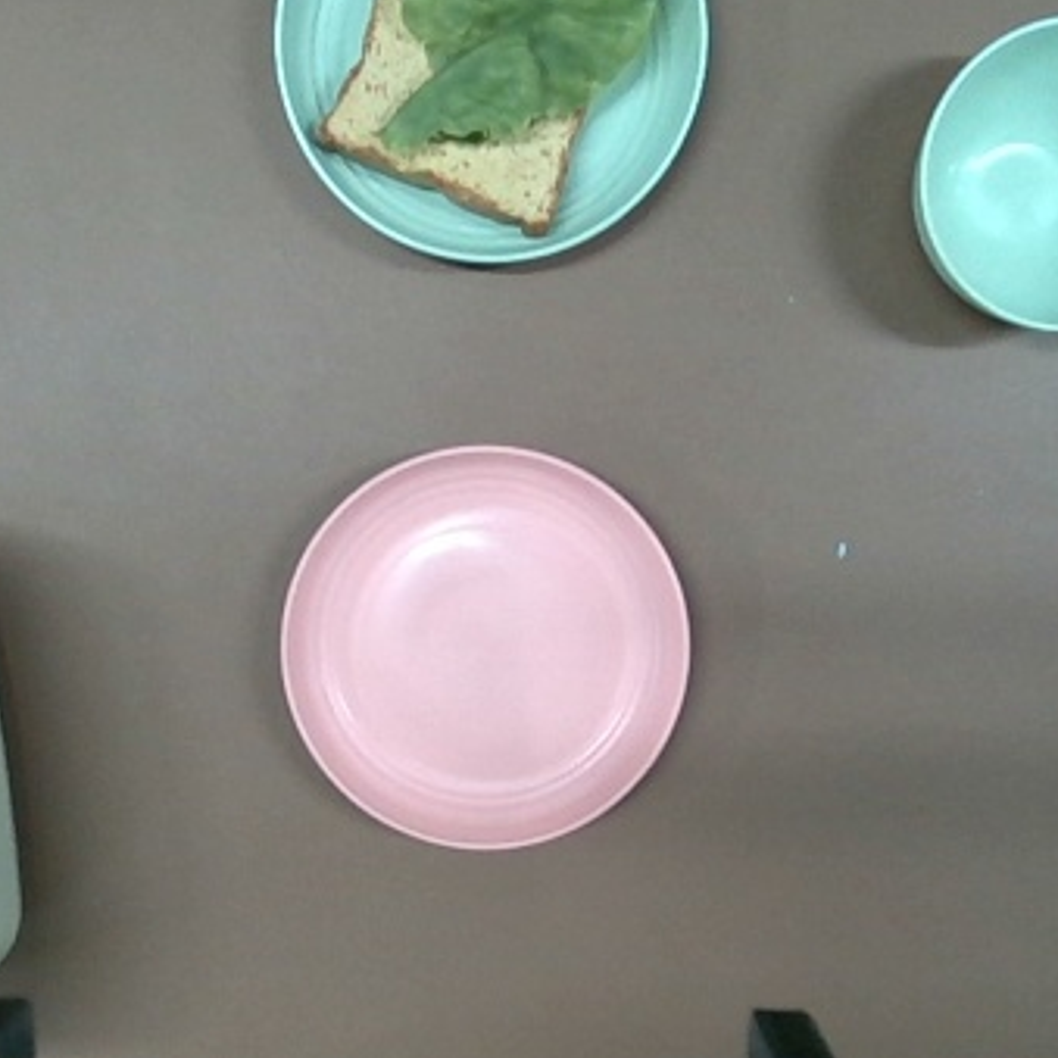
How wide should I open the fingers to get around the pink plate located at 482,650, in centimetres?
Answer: Something like 20.0 cm.
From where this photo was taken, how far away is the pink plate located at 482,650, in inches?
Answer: 24.0 in from the camera.
